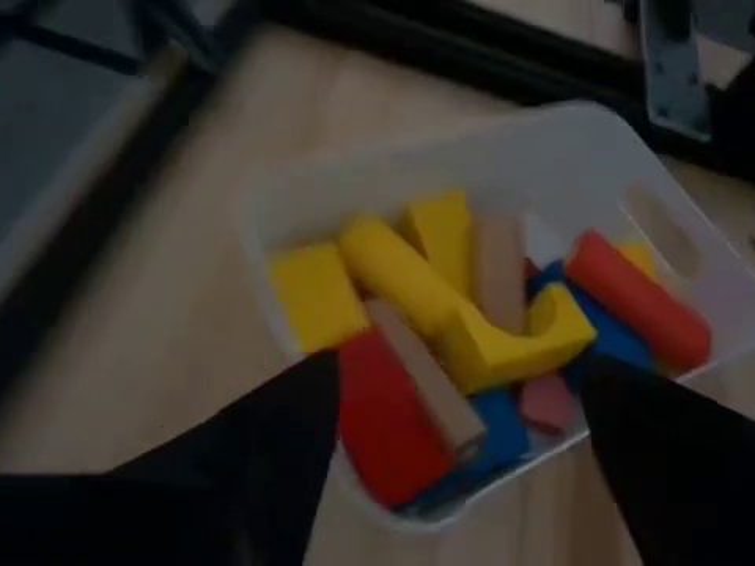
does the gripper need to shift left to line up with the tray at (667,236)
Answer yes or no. No.
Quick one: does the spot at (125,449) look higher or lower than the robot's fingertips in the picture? The spot at (125,449) is lower in the picture.
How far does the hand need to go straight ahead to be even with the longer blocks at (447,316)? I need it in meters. 0.090 m forward.
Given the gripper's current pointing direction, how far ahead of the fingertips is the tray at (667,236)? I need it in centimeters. I'd say 15.3 cm.
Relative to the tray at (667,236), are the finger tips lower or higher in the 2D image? The finger tips are lower in the 2D image.
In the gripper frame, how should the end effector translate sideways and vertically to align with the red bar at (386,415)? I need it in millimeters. It's 22 mm left and 48 mm down.
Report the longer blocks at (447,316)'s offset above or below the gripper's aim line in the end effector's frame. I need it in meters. Move the gripper 0.025 m down.
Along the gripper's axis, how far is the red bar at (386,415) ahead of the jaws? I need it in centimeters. Estimated 5.6 cm.
